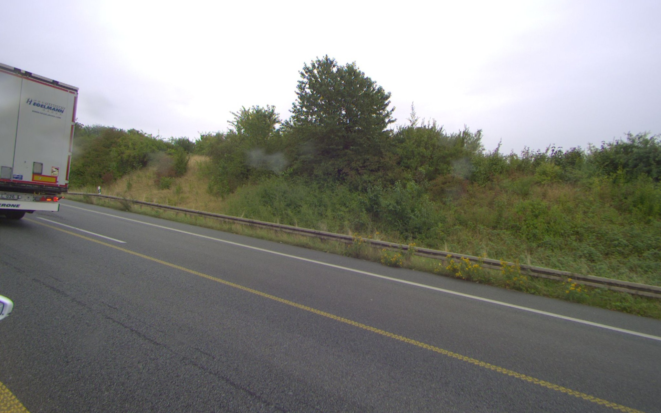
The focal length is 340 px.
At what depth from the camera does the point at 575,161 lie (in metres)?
19.2

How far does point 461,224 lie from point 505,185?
14.3 feet

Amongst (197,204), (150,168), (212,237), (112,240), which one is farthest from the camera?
(150,168)

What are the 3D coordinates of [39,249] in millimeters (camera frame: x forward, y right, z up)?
(7130, -6148, -674)

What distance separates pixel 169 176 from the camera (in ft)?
101

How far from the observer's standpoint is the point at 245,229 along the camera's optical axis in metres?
17.0

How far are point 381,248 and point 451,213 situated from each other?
251 inches

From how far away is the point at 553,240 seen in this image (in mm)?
14188

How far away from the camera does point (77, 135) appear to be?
9.90 meters

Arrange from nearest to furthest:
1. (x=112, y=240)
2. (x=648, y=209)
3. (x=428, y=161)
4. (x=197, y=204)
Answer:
(x=112, y=240)
(x=648, y=209)
(x=428, y=161)
(x=197, y=204)

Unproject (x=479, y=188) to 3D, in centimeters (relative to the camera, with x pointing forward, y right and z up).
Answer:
(1839, 797, 144)

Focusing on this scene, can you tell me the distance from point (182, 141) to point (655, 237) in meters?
42.6

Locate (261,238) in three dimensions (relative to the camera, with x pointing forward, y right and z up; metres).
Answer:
(15.83, -3.31, -1.03)

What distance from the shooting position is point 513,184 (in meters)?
18.8

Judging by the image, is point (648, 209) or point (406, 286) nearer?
point (406, 286)

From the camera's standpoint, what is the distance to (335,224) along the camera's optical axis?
1876 cm

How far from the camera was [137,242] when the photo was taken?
9.88 metres

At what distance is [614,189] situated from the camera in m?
16.6

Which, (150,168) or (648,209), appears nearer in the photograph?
(648,209)

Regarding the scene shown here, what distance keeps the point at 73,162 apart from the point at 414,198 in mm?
15901

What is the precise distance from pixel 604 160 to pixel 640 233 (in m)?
5.94

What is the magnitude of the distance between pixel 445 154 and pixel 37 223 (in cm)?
1896

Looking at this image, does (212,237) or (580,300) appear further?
(212,237)
